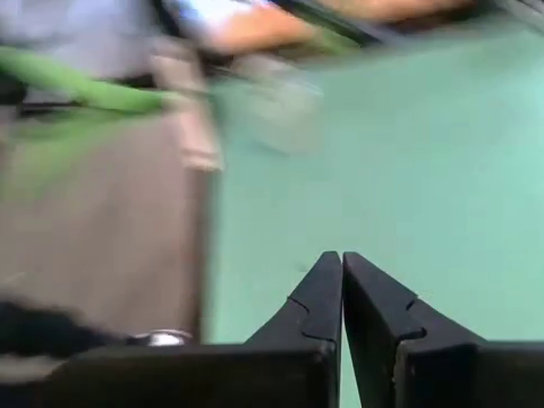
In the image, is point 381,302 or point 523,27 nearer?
point 381,302

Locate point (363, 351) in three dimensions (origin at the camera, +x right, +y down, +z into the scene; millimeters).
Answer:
(20, 32, 79)

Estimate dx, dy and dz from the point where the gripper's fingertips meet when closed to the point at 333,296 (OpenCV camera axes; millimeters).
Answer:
(-10, 0, -33)

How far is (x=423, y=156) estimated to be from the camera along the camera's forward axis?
387mm

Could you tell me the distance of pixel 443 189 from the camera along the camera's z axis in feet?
1.198

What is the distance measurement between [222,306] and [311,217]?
13.0 cm

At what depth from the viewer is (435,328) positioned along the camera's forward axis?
0.060m

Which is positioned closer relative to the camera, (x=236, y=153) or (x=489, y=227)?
(x=489, y=227)

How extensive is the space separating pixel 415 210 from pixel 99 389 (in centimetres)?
36.8

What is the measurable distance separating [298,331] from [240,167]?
15.88 inches

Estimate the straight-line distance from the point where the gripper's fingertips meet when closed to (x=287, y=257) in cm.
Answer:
28.1

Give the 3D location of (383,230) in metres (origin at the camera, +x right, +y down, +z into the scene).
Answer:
(0.115, 0.027, 0.367)

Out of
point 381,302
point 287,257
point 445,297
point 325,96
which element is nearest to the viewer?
point 381,302

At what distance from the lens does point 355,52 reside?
47.4cm

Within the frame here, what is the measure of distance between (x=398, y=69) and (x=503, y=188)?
0.196 metres

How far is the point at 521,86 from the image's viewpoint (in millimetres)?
387

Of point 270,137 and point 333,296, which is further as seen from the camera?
point 270,137

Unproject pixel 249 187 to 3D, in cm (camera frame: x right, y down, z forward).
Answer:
(-2.5, -1.9, 44.0)

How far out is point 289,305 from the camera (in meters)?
0.071

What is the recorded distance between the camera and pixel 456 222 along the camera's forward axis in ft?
1.139

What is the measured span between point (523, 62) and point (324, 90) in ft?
0.778

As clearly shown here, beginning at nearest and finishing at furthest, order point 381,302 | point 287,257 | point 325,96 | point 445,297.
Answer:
point 381,302 < point 445,297 < point 287,257 < point 325,96

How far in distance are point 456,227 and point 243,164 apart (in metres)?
0.253

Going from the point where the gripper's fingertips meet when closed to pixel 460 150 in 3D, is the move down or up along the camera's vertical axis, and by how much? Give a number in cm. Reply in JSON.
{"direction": "up", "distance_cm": 7.7}

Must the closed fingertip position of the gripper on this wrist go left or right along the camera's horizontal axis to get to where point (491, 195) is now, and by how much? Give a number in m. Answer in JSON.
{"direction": "right", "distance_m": 0.198}

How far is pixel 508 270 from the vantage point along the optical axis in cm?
31.4

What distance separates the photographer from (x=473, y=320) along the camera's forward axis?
1.004 ft
